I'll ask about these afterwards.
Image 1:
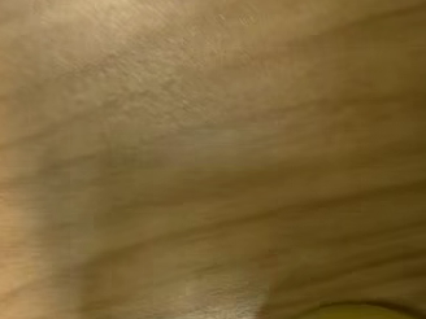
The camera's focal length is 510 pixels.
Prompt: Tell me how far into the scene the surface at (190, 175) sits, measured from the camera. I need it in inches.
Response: ~3.9 inches

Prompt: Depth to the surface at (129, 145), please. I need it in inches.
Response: ~3.9 inches

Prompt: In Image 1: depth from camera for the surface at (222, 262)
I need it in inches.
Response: ~4.0 inches

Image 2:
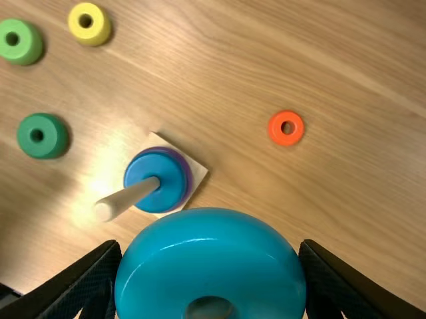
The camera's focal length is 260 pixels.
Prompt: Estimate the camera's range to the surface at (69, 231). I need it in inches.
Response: ~13.4 inches

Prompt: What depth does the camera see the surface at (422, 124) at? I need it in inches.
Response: ~12.7 inches

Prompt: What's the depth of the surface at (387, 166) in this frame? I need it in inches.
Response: ~12.8 inches

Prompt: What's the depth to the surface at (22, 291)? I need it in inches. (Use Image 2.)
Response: ~13.6 inches

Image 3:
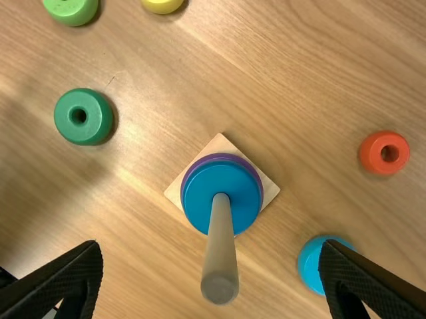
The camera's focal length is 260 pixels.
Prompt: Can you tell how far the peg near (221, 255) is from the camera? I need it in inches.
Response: ~4.0 inches

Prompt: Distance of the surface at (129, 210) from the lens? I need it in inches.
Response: ~11.2 inches

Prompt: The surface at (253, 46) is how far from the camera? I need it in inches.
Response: ~10.2 inches

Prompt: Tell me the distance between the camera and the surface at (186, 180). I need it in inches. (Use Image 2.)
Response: ~11.0 inches

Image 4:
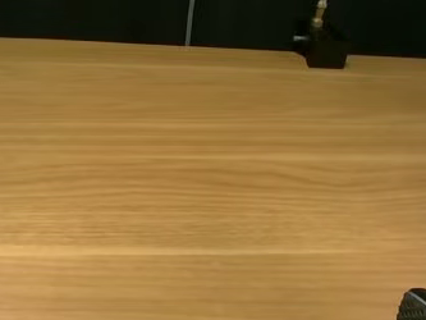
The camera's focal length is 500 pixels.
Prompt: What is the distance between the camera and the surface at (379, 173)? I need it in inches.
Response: ~17.1 inches

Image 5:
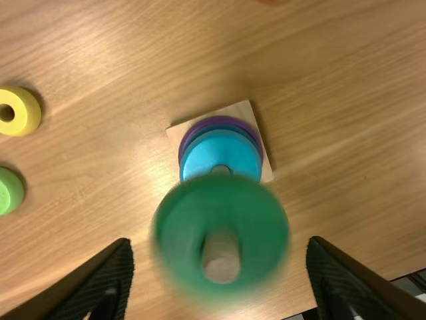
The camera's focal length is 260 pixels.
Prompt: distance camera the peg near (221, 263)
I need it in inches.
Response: ~3.6 inches

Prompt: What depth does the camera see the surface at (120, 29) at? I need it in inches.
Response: ~9.5 inches

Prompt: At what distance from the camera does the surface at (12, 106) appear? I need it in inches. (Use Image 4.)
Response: ~17.0 inches

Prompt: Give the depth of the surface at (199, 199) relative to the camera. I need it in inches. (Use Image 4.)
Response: ~14.4 inches

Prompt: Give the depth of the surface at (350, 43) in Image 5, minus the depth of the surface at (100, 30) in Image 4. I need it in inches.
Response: -17.3 inches

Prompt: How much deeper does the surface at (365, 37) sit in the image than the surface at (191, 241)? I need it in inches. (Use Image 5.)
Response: ~5.4 inches

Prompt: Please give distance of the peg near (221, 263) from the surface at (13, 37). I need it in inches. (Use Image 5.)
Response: ~11.4 inches

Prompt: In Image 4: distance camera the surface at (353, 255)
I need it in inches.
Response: ~13.5 inches

